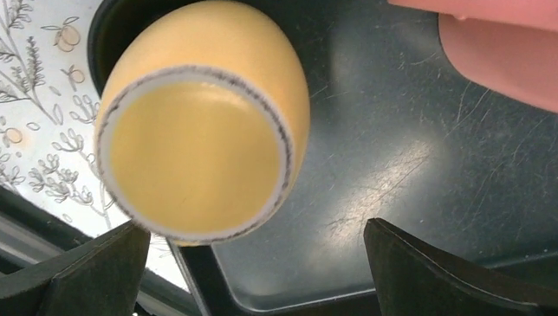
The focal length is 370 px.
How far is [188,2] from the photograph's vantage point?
18.0 cm

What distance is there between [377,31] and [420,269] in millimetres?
133

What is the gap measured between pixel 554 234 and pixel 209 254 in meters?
0.231

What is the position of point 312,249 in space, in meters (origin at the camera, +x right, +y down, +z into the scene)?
(0.022, 0.062, 0.248)

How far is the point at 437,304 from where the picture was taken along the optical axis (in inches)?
3.51

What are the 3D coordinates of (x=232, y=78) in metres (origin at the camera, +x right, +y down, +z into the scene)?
(-0.012, -0.020, 0.095)

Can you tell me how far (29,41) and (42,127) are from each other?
1.84 inches

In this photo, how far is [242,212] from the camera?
0.111 meters

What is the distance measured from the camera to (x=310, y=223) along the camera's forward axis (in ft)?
0.783

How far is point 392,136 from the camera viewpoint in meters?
0.217

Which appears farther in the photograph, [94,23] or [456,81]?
[456,81]

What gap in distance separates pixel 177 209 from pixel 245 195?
0.021 m

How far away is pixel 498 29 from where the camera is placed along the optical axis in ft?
0.478

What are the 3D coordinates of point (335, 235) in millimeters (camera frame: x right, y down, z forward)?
(37, 51, 244)

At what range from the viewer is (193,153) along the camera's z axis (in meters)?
0.102

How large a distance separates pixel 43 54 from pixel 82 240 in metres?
0.120

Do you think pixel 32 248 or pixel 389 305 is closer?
pixel 389 305

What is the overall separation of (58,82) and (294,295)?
20.2 centimetres

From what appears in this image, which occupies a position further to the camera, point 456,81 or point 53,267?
point 456,81

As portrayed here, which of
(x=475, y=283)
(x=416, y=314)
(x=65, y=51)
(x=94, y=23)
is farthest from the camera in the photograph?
(x=65, y=51)

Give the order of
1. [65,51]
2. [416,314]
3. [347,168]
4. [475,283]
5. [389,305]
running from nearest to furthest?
[475,283] < [416,314] < [389,305] < [65,51] < [347,168]

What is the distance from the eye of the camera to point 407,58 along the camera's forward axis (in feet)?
0.652

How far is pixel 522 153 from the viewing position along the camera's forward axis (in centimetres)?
22.5
